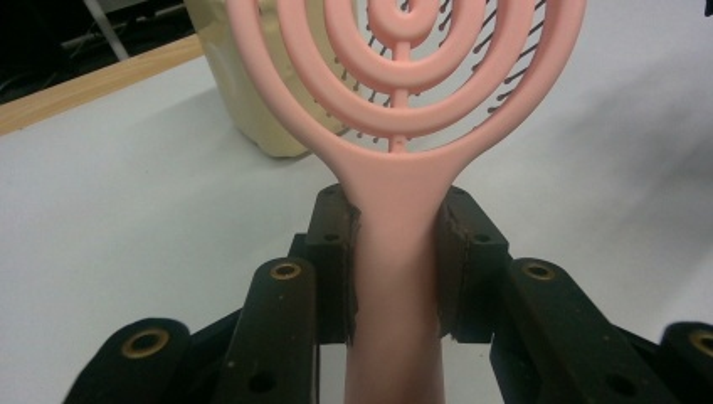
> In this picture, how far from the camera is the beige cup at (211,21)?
around 194 millimeters
